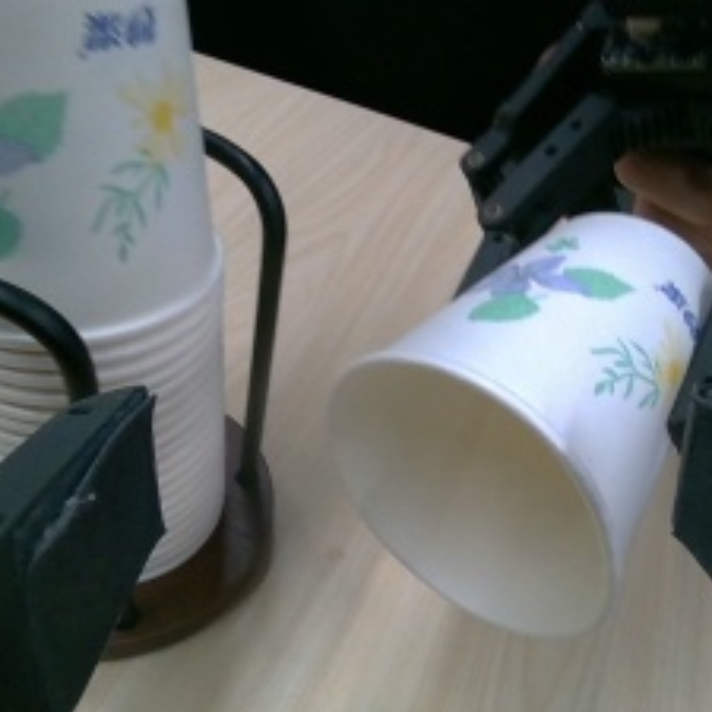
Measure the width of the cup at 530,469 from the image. roughly 6.0 centimetres
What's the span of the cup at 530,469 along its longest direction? roughly 9.3 centimetres
